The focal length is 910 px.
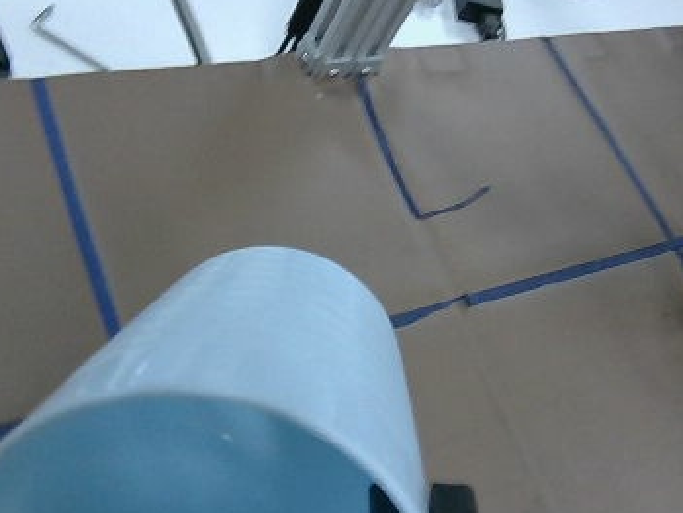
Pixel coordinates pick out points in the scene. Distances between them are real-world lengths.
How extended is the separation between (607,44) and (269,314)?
0.818m

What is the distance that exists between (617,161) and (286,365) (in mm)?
725

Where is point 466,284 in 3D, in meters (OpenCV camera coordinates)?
(0.094, 0.021, 0.679)

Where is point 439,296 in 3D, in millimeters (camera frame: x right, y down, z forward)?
(72, 29, 664)

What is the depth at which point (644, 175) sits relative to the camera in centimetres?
82.2

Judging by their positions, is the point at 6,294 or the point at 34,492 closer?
the point at 34,492

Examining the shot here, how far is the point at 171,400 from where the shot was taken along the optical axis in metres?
0.176

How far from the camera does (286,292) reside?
0.181 meters

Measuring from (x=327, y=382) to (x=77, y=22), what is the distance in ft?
2.258

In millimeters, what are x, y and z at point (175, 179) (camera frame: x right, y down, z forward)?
(-115, -54, 629)

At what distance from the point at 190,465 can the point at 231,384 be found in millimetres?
60

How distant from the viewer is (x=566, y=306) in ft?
2.316

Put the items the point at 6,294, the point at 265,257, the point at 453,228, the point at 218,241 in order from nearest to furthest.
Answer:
the point at 265,257 → the point at 6,294 → the point at 218,241 → the point at 453,228

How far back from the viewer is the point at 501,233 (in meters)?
0.718

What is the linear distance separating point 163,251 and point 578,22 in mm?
650

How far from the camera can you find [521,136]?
786mm

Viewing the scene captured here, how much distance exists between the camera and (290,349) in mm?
155

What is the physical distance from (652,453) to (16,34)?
0.591 m

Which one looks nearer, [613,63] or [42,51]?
[42,51]

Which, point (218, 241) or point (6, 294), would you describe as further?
point (218, 241)

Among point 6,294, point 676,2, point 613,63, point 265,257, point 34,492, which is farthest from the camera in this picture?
point 676,2

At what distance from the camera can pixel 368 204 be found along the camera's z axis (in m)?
0.681

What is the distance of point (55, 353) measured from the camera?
53.8 cm
